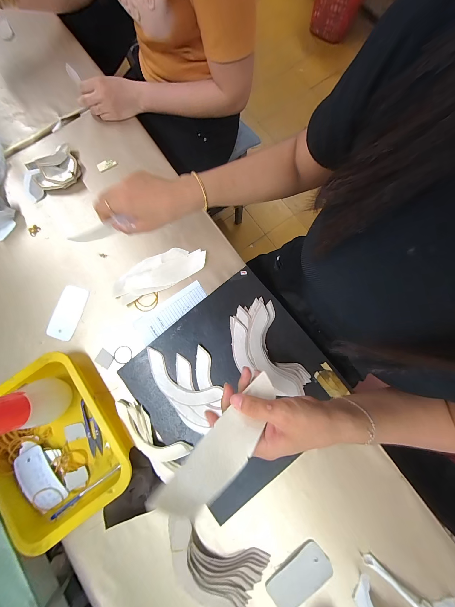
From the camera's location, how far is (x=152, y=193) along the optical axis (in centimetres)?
30.4

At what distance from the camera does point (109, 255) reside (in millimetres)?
457

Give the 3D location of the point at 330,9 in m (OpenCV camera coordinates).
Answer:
(0.574, -1.632, 1.255)

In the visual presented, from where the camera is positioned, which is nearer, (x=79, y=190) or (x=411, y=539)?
(x=411, y=539)

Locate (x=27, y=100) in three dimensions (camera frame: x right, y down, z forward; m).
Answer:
(-0.451, -0.458, 0.509)

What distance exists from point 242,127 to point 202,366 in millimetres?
744

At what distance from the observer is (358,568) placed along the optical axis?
0.358 meters

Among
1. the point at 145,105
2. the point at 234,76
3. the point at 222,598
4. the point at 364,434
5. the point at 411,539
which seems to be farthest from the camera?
the point at 145,105

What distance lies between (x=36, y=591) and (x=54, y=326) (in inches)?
16.15

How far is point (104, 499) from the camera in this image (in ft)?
1.134

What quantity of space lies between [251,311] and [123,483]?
0.341 meters

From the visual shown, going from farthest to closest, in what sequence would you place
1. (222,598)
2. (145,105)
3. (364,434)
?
1. (145,105)
2. (222,598)
3. (364,434)

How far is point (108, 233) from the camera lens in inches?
14.41

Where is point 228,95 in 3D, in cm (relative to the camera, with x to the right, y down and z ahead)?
(0.2, -43.5, 47.2)

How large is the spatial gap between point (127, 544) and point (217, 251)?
523 mm

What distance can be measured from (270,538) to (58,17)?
1.175m

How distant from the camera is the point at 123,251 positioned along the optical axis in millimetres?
457

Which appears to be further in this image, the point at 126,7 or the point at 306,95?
the point at 306,95

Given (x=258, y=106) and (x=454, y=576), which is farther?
(x=258, y=106)

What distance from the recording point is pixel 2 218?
0.453m

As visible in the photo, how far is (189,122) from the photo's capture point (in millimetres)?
555

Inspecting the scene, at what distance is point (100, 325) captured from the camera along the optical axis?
1.426 feet

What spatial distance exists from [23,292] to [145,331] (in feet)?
0.855
